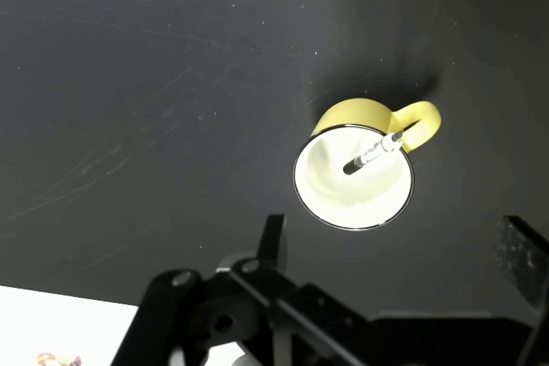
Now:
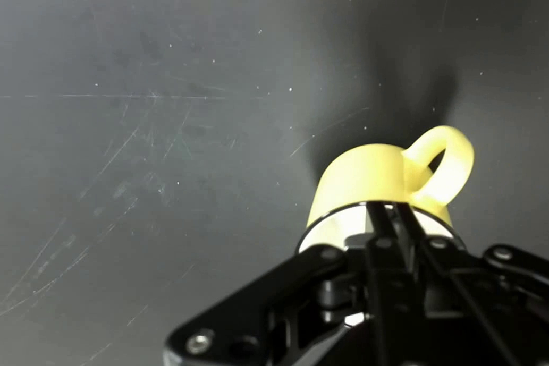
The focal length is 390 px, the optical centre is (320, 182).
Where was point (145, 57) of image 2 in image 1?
[213, 10]
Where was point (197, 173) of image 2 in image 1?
[232, 108]
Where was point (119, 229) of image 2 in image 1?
[158, 145]
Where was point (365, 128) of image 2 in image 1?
[365, 91]
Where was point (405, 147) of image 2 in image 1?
[394, 110]
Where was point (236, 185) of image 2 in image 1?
[260, 121]
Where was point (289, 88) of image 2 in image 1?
[315, 52]
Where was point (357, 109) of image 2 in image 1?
[361, 75]
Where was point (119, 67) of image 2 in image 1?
[190, 14]
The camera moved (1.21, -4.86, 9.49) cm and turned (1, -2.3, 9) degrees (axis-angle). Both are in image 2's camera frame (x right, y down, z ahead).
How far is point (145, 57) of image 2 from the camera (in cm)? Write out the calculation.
In image 1: (213, 10)
Lens distortion: small
Without the rotation = (213, 10) rotated by (-1, 2.3, -9) degrees = (206, 37)
Shift in x = 206 - 145 = 61 px
Pixels from centre = 206 - 320 = -114 px
Depth = (focal length × move right - pixels from centre × move ahead) / shift = (390 × 1.21 - (-114) × 9.49) / 61 = (471.9 - (-1081.86)) / 61 = 1553.76 / 61 = 25.5 cm
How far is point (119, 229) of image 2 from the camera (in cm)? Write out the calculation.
In image 1: (158, 145)
Lens distortion: small
Without the rotation = (158, 145) rotated by (-1, 2.3, -9) degrees = (173, 176)
Shift in x = 173 - 119 = 54 px
Pixels from centre = 173 - 320 = -147 px
Depth = (focal length × move right - pixels from centre × move ahead) / shift = (390 × 1.21 - (-147) × 9.49) / 54 = (471.9 - (-1395.03)) / 54 = 1866.93 / 54 = 34.6 cm
